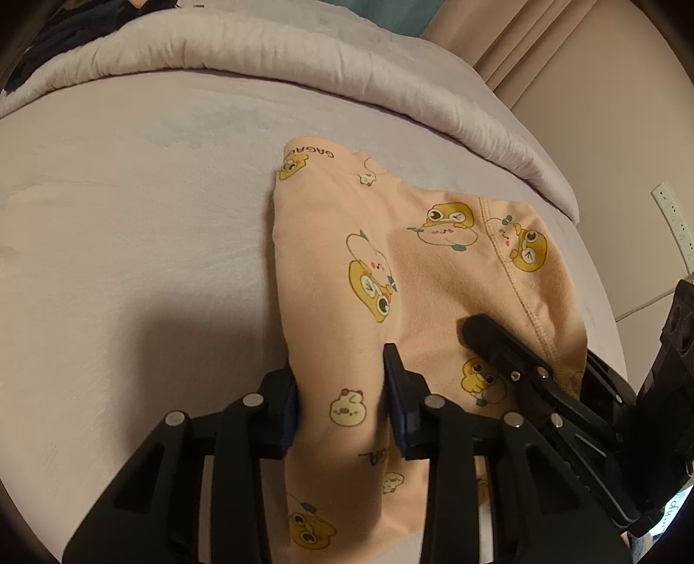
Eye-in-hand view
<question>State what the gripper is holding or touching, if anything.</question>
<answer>The black gripper is touching a peach-colored piece of fabric with cartoon prints.</answer>
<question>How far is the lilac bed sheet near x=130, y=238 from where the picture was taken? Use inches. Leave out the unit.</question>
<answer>4.3</answer>
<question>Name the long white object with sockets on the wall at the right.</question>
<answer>A power strip</answer>
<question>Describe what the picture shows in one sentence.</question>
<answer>Black gripper jaws are at a folded peach garment or cloth with cartoon animal prints, lying on a pale bed with a rolled-back cover behind it.</answer>
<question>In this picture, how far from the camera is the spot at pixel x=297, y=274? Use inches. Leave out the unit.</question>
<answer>4.6</answer>
